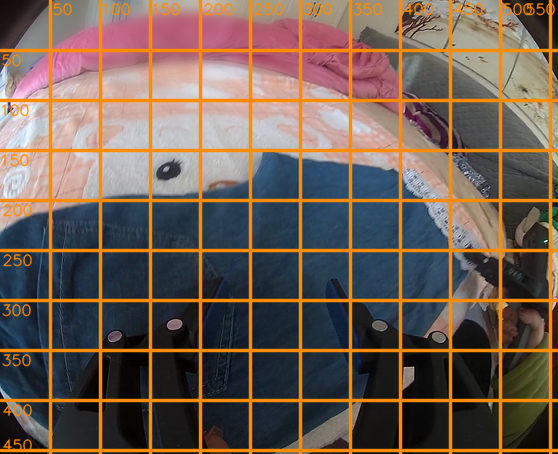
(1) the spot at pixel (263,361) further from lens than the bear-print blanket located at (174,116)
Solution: no
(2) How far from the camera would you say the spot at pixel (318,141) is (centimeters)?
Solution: 30.7
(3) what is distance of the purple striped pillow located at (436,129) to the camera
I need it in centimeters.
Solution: 80.6
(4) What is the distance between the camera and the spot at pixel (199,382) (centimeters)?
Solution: 8.4
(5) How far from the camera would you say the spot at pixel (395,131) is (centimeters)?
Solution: 56.7
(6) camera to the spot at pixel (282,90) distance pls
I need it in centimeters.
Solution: 43.0
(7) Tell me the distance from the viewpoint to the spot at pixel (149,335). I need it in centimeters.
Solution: 6.9
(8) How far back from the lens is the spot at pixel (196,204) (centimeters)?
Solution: 14.4
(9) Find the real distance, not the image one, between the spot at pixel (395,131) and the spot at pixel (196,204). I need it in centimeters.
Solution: 68.3
